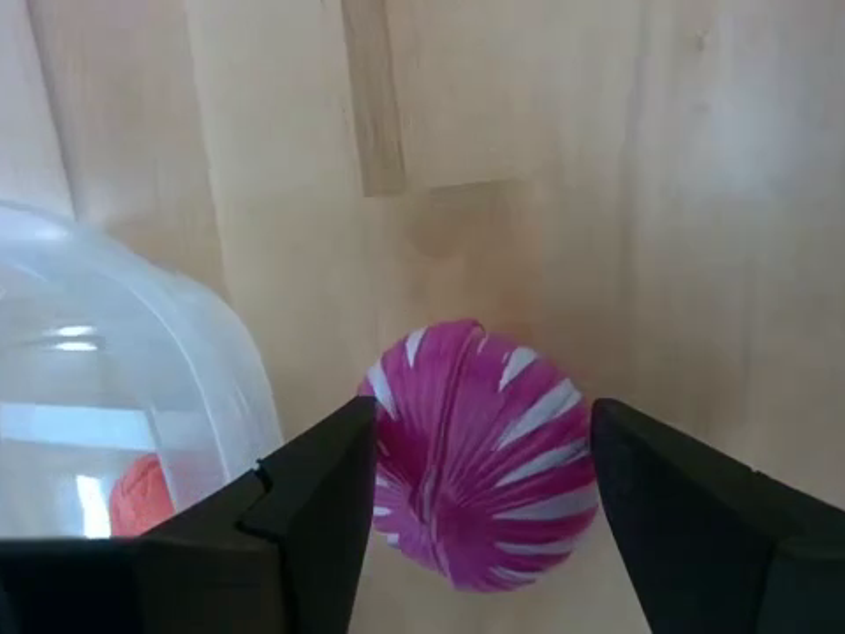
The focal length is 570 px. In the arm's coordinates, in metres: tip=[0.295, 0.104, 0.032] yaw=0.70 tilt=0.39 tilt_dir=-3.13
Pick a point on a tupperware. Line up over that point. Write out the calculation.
Tupperware: at (43, 388)
Going straight down, the gripper lands at: (487, 421)
Error right in the picture ≈ -0.149 m
Error up in the picture ≈ -0.009 m, after correcting for the viewing angle (in raw pixels, the point is above the landing spot)
Picture right, in the arm's axes = (cos(yaw), sin(yaw)) = (cos(0.70), sin(0.70)) = (0.765, 0.644)
Picture up, in the arm's axes = (-sin(yaw), cos(yaw)) = (-0.644, 0.765)
Move = error right × picture right + error up × picture up = -0.149 × (0.765, 0.644) + (-0.009) × (-0.644, 0.765) = (-0.108, -0.103) m
Goal = tip + move = (0.295, 0.104) + (-0.108, -0.103) = (0.187, 0.001) m
Length of the move = √((-0.108)² + (-0.103)²) = 0.149 m
Lined up already (within 0.02 m)? 0.149 ≥ 0.02, so no
